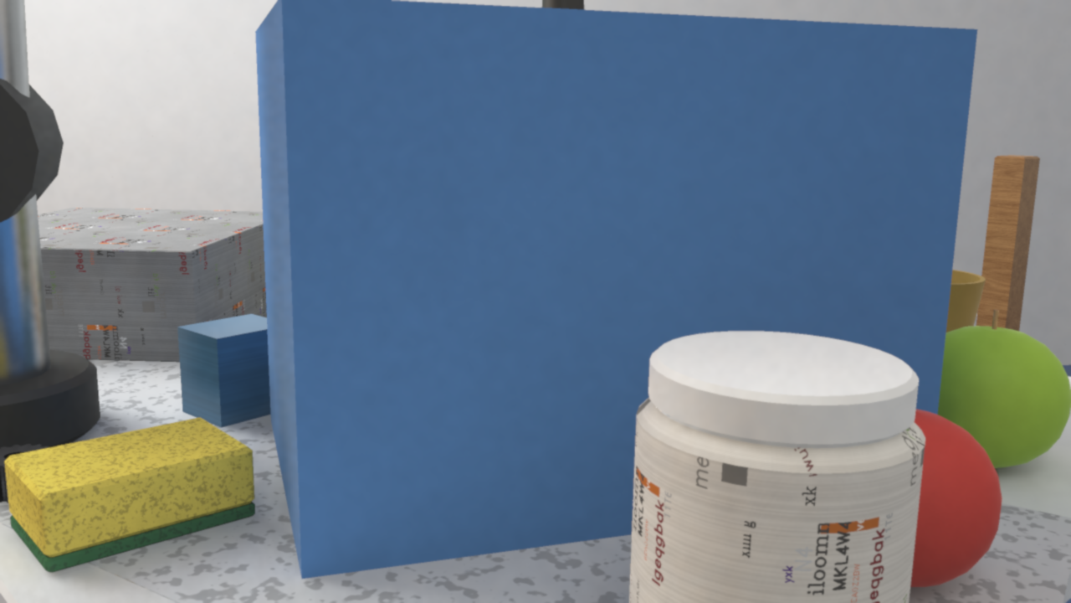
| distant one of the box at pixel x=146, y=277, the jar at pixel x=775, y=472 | box |
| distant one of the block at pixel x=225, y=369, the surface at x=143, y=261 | surface at x=143, y=261 |
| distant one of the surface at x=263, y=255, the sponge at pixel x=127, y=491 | surface at x=263, y=255 |
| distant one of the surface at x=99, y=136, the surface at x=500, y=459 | surface at x=99, y=136 |
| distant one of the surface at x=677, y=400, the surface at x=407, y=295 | surface at x=407, y=295 |
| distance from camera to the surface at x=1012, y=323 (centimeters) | 191.9 |
